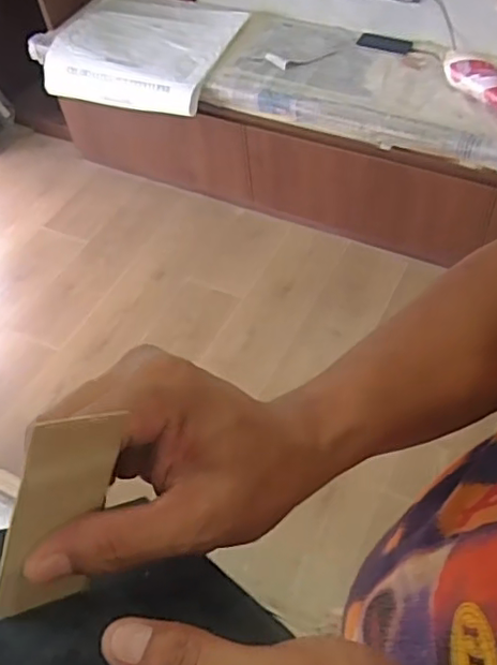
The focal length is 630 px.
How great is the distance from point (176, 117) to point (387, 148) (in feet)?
2.154

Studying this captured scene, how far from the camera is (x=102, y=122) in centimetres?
210.9

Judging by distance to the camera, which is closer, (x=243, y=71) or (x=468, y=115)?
(x=468, y=115)

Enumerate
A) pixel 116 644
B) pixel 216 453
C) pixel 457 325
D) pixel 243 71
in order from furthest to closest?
pixel 243 71 > pixel 457 325 > pixel 216 453 > pixel 116 644

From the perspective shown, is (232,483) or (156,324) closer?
(232,483)

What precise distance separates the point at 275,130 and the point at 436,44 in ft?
1.698

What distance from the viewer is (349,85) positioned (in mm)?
1736

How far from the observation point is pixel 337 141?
1736mm

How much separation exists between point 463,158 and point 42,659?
5.197 feet

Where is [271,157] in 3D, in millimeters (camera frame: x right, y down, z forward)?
(71, -528, 1898)

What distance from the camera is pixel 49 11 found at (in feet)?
6.894

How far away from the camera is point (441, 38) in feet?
5.820

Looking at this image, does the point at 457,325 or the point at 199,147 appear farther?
the point at 199,147

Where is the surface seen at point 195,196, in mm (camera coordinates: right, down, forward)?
(-185, -476, 2218)

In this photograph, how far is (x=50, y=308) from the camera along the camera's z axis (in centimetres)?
204.4

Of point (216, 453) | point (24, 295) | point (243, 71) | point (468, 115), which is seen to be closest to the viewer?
point (216, 453)

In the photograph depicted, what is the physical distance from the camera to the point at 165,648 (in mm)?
210

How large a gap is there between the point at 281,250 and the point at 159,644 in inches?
71.93

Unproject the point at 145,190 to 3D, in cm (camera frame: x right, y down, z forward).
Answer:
(-37.6, -51.9, 231.6)

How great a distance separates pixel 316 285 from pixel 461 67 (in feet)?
2.311

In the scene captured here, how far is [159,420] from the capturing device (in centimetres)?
24.5

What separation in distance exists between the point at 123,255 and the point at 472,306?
1767mm

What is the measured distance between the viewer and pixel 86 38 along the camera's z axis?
80.30 inches
